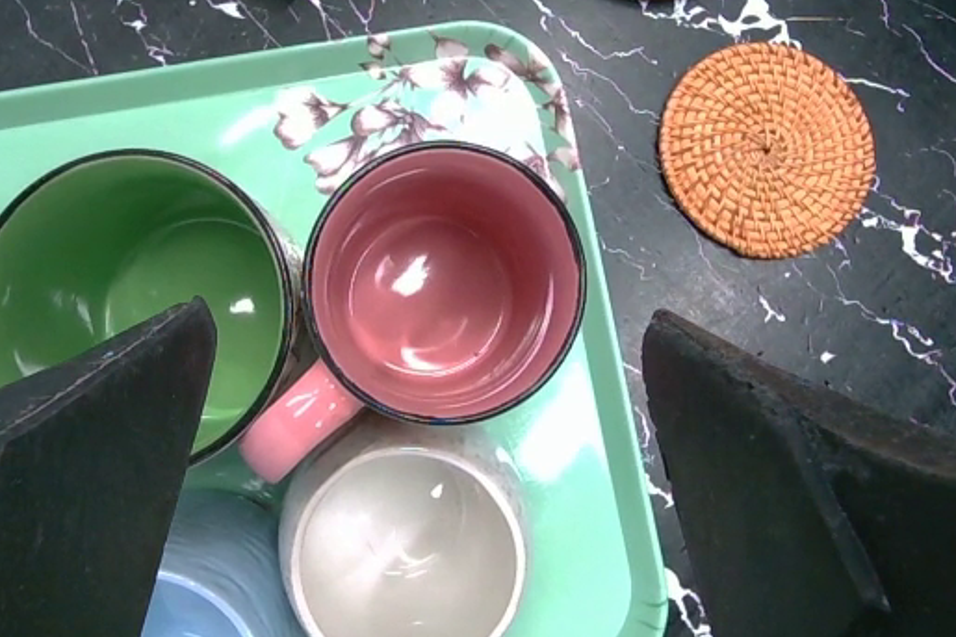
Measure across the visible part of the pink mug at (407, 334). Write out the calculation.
Physical size ≈ 7.9 cm
Endpoints: (358, 171), (434, 424)
Size in pixels = √((434 − 358)² + (424 − 171)²) = 264 px
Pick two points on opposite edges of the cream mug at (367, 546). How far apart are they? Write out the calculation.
Physical size ≈ 8.2 cm
Endpoints: (279, 546), (526, 546)
Size in pixels = 526 − 279 = 247 px
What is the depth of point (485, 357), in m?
0.319
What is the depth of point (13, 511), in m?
0.080
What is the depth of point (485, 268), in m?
0.331
